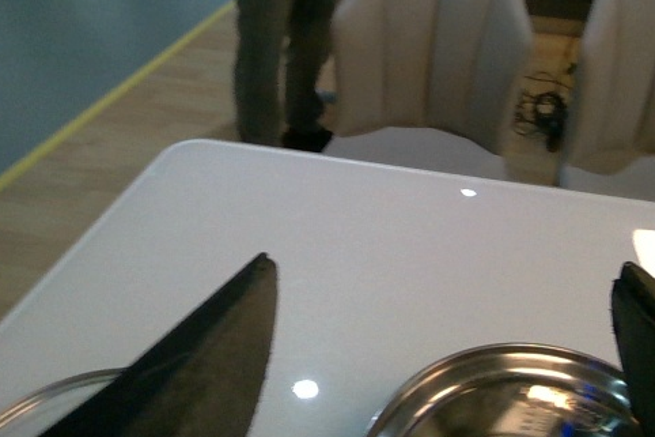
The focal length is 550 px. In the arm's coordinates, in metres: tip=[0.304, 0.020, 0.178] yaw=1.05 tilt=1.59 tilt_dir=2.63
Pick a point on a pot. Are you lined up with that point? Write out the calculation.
Pot: at (503, 425)
Spot straight below the gripper: below the image
Gap right in the image ≈ 0.084 m
Gap up in the image ≈ 0.149 m
Image right, in the arm's axes = (cos(yaw), sin(yaw)) = (cos(1.05), sin(1.05)) = (0.498, 0.867)
Image up, in the arm's axes = (-sin(yaw), cos(yaw)) = (-0.867, 0.498)
Move = gap right × image right + gap up × image up = 0.084 × (0.498, 0.867) + 0.149 × (-0.867, 0.498) = (-0.087, 0.147) m
Goal = tip + move = (0.304, 0.020) + (-0.087, 0.147) = (0.217, 0.167) m
Length of the move = √((-0.087)² + 0.147²) = 0.171 m
Lined up (within 0.02 m)? 0.171 ≥ 0.02, so no
